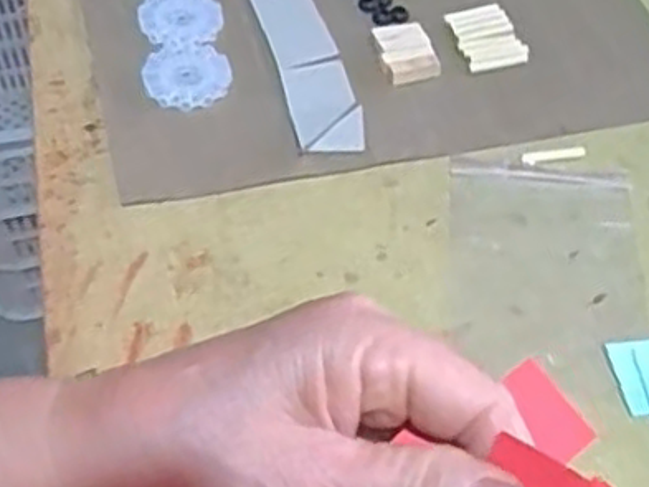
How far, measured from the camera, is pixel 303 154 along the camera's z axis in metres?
0.437

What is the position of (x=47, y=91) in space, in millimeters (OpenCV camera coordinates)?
(-125, -68, 458)

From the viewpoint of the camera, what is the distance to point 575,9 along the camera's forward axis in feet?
1.673

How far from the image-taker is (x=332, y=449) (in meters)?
0.250

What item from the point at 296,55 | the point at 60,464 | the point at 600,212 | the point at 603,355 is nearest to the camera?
the point at 60,464

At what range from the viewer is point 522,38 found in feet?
1.623

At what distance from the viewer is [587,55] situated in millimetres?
489

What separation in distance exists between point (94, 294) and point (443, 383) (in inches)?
7.05

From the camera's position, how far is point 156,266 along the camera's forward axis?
0.402m

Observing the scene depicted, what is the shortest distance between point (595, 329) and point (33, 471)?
22.8cm

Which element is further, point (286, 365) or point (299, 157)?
point (299, 157)

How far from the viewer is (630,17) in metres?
0.508

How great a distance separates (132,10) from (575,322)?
0.262m

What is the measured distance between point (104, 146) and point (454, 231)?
0.157 m

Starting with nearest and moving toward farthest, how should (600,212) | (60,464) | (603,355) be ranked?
(60,464) → (603,355) → (600,212)

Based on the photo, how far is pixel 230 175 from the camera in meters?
0.431

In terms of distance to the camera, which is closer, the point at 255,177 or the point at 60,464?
the point at 60,464

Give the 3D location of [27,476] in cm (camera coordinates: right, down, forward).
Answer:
(-7.5, 5.9, 25.4)

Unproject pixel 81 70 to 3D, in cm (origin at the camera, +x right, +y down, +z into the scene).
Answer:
(-11.2, -8.0, 46.7)

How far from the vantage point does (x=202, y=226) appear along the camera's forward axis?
1.364 feet

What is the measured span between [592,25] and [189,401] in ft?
1.114

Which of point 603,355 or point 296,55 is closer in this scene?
point 603,355

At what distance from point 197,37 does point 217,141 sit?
0.066 metres
